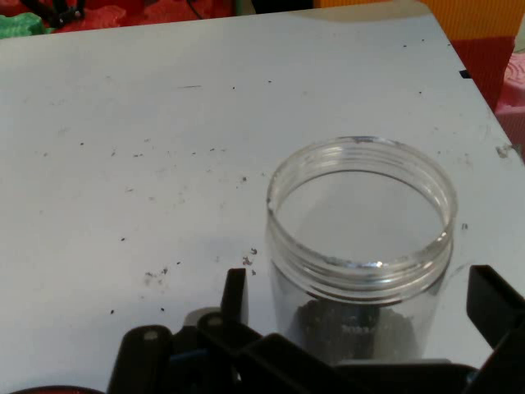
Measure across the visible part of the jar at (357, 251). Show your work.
True span ≈ 5.9 cm
Endpoints: (268, 251), (451, 251)
Span in pixels = 451 - 268 = 183 px
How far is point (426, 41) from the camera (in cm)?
58.3
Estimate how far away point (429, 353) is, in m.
0.313
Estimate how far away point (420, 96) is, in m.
0.507
